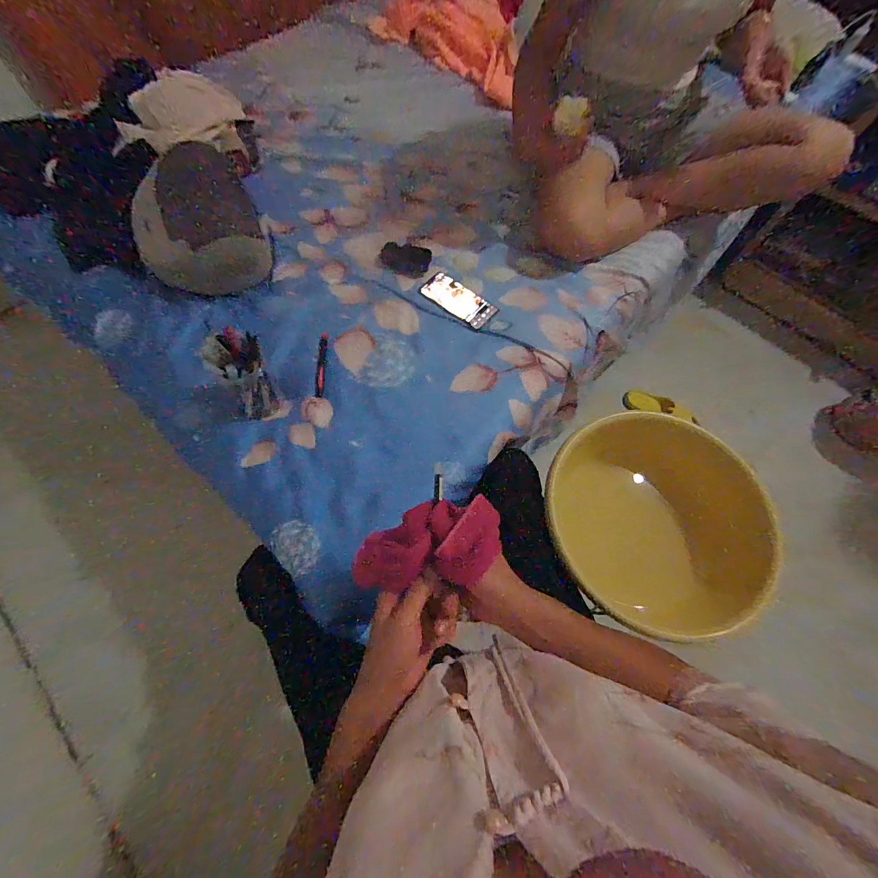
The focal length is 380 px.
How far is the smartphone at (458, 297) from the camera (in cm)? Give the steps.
Edge pixels: (427, 280), (488, 321)
True span across the line of sight ~ 15.4 cm
Apparent span = sqrt((488 - 427)**2 + (321 - 280)**2) = 73 px
Distance = focal length * true span / apparent span = 380 * 15.4 / 73 = 80.2 cm
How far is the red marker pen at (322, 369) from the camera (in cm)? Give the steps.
Edge pixels: (324, 333), (318, 398)
True span across the line of sight ~ 12.0 cm
Apparent span = sqrt((324 - 318)**2 + (398 - 333)**2) = 65 px
Distance = focal length * true span / apparent span = 380 * 12.0 / 65 = 70.2 cm
